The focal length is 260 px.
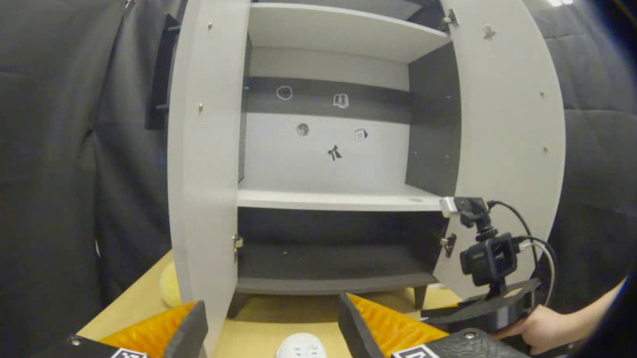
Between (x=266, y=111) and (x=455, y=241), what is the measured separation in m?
0.585

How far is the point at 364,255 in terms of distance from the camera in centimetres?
61.9

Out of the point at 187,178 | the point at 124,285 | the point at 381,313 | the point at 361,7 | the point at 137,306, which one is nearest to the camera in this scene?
the point at 381,313

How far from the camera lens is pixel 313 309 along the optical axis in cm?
54.3

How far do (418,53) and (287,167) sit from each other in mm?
523

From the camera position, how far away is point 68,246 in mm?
572

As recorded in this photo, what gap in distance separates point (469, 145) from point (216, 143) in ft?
1.562

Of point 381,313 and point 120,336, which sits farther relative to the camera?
point 381,313

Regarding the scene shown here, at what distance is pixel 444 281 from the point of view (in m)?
0.477

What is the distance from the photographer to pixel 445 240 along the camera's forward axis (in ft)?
1.648

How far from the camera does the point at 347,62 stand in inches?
25.09

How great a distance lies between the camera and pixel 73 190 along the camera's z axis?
2.030ft

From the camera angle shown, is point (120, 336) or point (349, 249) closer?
point (120, 336)

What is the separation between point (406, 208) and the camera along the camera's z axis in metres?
0.484

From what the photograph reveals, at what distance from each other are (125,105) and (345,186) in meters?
0.890

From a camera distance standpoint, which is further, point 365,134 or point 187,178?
point 365,134

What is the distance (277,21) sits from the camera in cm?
46.6

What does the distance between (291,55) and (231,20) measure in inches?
14.63

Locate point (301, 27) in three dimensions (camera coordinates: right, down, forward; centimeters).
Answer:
(-2.2, -40.3, 49.6)

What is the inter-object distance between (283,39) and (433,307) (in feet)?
2.876

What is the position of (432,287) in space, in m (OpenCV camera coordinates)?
(0.347, 0.352, 0.624)

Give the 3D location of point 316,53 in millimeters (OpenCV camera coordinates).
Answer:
(9, -391, 623)

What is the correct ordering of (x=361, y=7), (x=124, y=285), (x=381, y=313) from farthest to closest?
(x=124, y=285) > (x=361, y=7) > (x=381, y=313)
